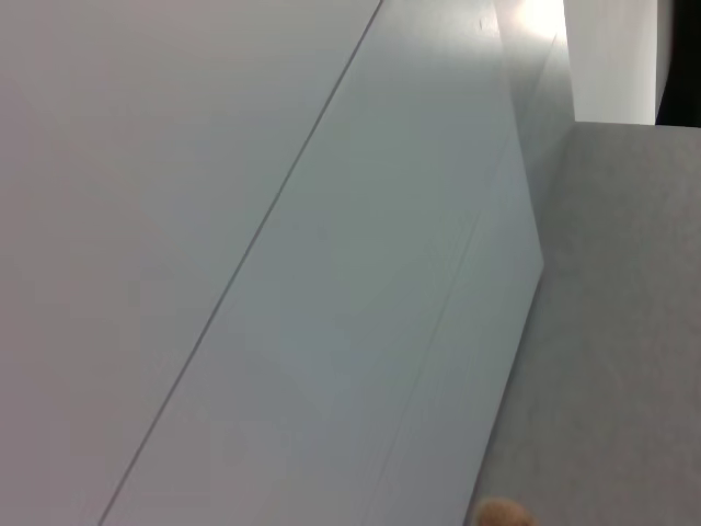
- Roughly how far is the surface at x=237, y=473 from the surface at x=606, y=110 in the actual scene? Give it in millimeters.
- 1637 mm
- I'd like the distance from the camera to the surface at x=236, y=363. Give it in millimeters.
- 488 mm
- how far past the surface at x=99, y=457 is the surface at x=641, y=109, depth-wise
Give it in millimeters.
- 1834 mm
- Okay, how far behind the surface at x=32, y=423 does the surface at x=606, y=110 sit? Give it in millimeters.
- 1471 mm
- What's the depth to the surface at x=237, y=473? Give it in millimeters.
- 506 mm
